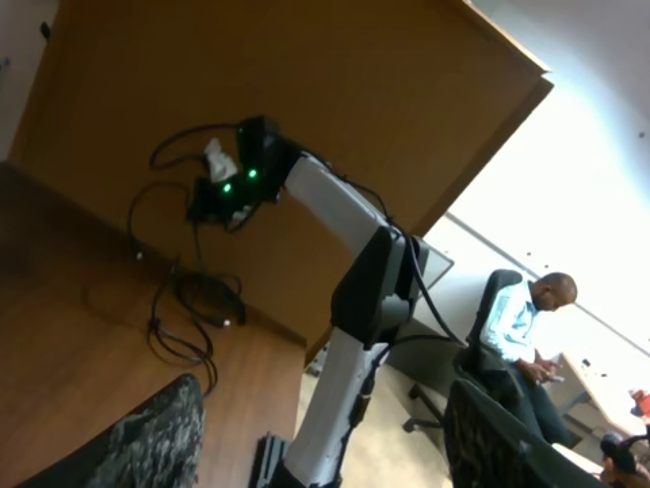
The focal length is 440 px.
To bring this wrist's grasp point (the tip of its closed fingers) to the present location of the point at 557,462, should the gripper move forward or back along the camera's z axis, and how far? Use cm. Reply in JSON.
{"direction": "back", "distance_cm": 3.4}

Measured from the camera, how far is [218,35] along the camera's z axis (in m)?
0.849

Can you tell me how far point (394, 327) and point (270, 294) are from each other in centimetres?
58.6

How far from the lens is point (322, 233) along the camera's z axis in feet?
3.262

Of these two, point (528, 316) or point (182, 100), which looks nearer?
point (182, 100)

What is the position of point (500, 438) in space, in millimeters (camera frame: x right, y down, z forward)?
(28, 31, 68)

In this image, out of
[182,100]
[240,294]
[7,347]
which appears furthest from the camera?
[240,294]

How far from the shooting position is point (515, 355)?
2.461 m

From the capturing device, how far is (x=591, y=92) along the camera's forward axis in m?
2.117

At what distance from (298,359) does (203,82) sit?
637mm

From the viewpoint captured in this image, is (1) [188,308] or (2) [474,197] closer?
(1) [188,308]

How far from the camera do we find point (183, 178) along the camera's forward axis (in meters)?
0.972

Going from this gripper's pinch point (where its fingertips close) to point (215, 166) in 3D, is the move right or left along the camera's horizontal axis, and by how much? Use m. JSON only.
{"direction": "left", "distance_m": 0.183}

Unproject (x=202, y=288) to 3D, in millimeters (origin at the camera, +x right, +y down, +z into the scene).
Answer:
(-285, 103, 1030)

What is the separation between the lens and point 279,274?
1045mm

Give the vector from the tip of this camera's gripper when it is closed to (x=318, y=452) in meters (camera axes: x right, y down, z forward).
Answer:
(-0.008, 0.218, 0.435)

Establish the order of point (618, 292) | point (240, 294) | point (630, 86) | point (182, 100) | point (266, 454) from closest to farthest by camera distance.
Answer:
point (266, 454) → point (182, 100) → point (240, 294) → point (630, 86) → point (618, 292)

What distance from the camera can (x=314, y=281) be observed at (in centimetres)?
104.2

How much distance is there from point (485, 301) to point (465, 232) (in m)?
0.437

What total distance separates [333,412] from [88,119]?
31.71 inches

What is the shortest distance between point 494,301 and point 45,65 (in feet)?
7.797

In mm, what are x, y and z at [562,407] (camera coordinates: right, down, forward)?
(1366, 938, 2480)

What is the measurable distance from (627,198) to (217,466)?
247.4 cm

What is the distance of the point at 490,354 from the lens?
2371mm

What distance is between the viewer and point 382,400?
2576mm

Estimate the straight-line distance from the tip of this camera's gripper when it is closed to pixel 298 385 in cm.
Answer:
90.2

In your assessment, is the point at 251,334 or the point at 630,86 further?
the point at 630,86
